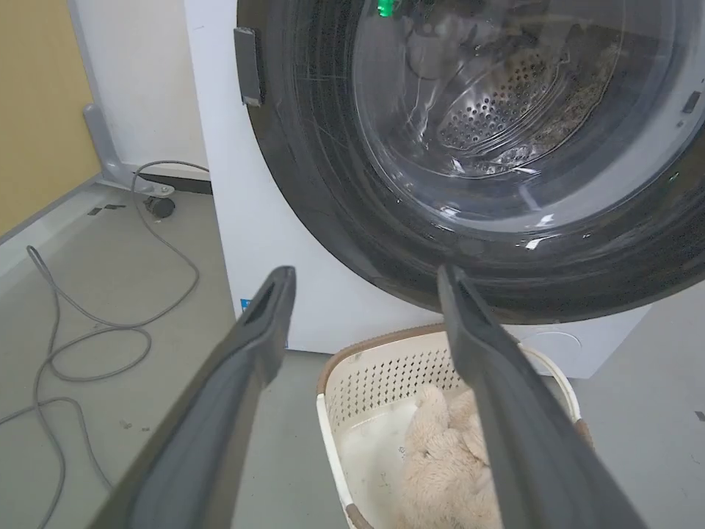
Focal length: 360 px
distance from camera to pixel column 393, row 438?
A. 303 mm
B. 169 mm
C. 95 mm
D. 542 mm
D
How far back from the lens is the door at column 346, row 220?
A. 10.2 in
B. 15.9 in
B
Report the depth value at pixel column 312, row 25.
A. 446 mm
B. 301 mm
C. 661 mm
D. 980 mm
B
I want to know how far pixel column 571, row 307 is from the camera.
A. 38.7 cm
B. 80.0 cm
A
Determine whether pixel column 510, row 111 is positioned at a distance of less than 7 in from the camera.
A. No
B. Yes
A
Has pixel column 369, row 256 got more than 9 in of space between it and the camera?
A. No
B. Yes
B
